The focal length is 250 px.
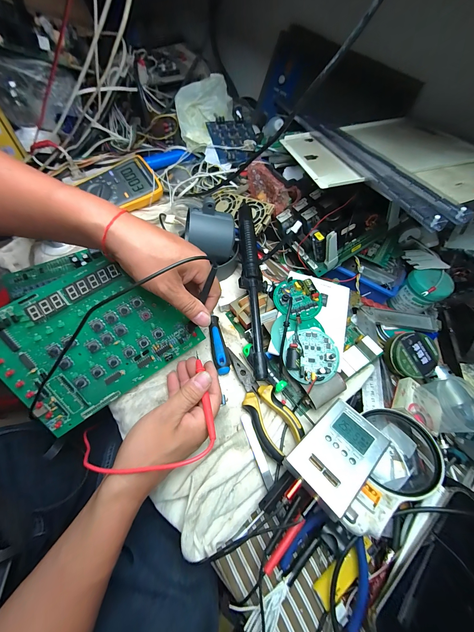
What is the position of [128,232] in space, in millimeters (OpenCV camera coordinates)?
(-101, -78, 232)

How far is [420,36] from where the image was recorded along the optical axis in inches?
15.09

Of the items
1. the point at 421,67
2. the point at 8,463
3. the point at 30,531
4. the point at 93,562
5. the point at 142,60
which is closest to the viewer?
the point at 93,562

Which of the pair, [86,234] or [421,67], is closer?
[86,234]

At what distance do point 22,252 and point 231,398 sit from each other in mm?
449

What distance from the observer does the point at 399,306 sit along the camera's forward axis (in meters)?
0.425

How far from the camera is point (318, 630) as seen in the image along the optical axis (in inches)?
9.61

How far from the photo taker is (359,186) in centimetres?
36.6

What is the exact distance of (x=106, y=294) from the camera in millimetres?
306

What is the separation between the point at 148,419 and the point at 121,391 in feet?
0.330

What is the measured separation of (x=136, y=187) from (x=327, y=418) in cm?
51.8

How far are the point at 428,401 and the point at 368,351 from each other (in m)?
0.104

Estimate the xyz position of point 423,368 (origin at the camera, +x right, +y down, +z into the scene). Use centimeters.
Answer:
(26.7, 7.5, 35.4)

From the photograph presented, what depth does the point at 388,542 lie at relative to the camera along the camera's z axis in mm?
273

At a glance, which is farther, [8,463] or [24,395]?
[8,463]

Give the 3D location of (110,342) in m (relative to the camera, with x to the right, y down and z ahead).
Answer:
(-0.160, 0.033, 0.312)

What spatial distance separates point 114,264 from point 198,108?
0.467 metres

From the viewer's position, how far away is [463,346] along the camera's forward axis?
382 millimetres

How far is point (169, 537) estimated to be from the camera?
0.942 ft

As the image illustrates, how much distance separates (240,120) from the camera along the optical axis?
56.2cm

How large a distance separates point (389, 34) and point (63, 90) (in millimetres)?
677

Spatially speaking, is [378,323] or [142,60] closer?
[378,323]

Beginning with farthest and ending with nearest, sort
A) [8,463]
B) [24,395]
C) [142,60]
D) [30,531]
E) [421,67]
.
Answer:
[142,60], [421,67], [8,463], [30,531], [24,395]
